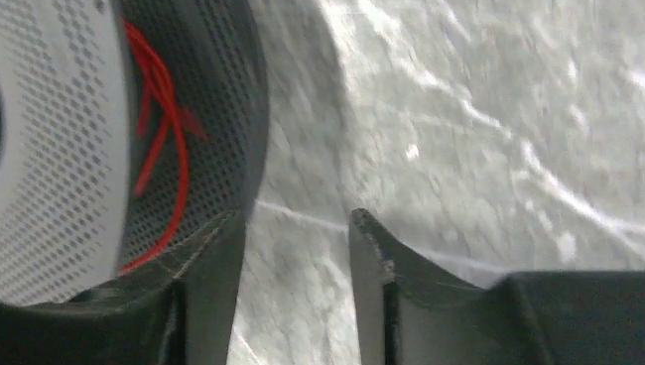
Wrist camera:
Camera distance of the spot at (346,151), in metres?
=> Roughly 0.160 m.
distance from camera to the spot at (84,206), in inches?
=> Roughly 5.2 in.
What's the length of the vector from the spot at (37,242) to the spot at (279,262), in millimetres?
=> Roughly 90 mm.
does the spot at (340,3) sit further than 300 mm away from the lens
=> No.
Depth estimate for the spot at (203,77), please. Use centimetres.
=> Roughly 18.4 cm.
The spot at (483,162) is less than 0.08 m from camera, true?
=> No.
